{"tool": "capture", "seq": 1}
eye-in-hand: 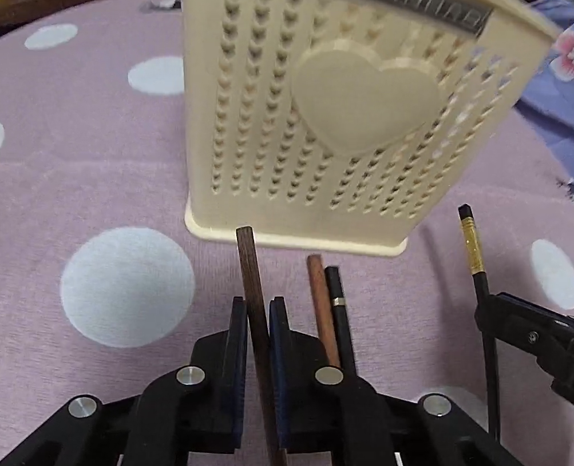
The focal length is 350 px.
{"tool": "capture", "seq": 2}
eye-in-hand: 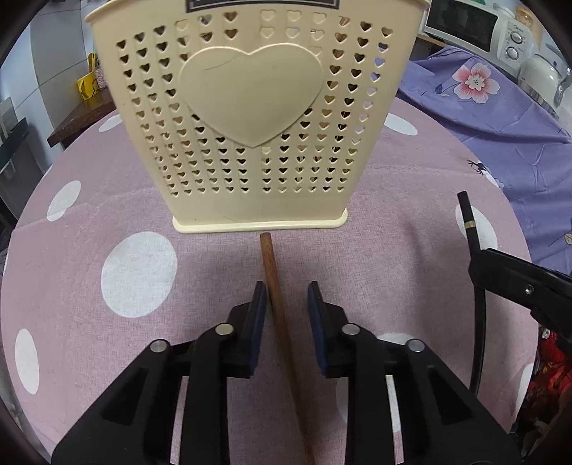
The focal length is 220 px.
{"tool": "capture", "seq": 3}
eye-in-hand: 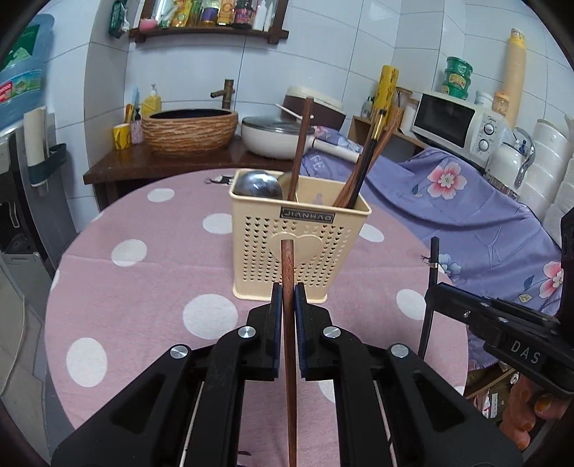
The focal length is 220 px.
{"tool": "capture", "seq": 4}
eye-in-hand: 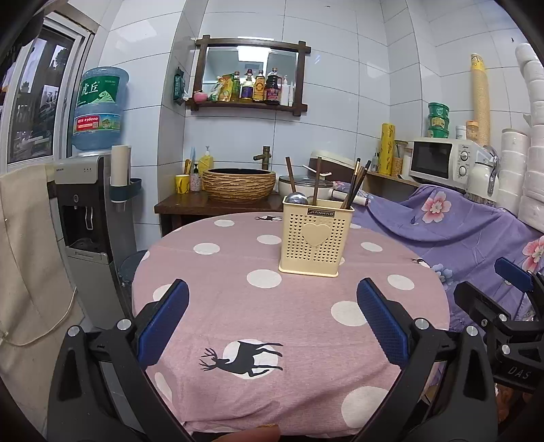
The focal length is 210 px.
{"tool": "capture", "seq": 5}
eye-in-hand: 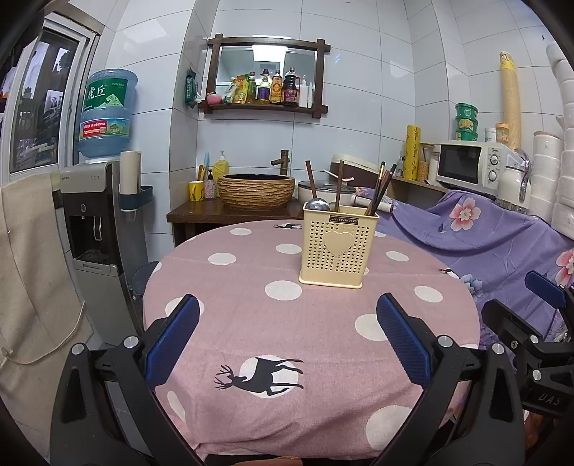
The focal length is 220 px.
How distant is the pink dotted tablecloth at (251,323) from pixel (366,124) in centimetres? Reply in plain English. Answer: approx 139.8 cm
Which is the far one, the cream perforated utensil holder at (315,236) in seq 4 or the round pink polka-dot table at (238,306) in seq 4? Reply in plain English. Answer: the cream perforated utensil holder
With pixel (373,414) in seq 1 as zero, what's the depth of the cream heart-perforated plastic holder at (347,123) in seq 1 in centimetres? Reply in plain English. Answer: By about 5.6 cm.
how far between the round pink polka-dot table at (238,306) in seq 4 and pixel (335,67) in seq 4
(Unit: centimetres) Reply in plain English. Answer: Around 156.4 cm, point to point.
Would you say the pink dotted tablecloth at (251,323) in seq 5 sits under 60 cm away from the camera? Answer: yes
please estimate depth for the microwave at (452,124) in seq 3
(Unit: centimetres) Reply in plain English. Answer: About 66.0 cm.
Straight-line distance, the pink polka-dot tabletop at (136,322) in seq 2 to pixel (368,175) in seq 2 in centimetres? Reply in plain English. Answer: The distance is about 22.6 cm.
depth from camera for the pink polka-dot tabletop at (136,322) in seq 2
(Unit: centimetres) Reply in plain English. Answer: Roughly 10.9 cm.
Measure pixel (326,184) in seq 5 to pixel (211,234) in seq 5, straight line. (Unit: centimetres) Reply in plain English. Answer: Estimated: 60.1 cm.
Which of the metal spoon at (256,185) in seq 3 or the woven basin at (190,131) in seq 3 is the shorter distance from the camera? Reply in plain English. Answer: Pretty sure it's the metal spoon.
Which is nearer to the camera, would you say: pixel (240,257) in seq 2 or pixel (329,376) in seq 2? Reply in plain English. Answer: Pixel (329,376) in seq 2, it seems.
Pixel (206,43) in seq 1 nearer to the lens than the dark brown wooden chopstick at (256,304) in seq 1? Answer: yes
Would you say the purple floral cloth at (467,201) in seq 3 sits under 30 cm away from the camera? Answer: no
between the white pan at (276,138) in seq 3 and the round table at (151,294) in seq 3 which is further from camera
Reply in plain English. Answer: The white pan is more distant.
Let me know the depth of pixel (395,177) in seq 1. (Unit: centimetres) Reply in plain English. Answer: It's about 15.3 cm away.
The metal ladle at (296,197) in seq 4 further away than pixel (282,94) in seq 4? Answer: no
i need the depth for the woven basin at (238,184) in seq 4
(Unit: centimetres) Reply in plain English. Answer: I'd estimate 91.8 cm.
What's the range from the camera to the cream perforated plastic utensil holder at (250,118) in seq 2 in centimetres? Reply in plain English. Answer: Its depth is about 8.4 cm.
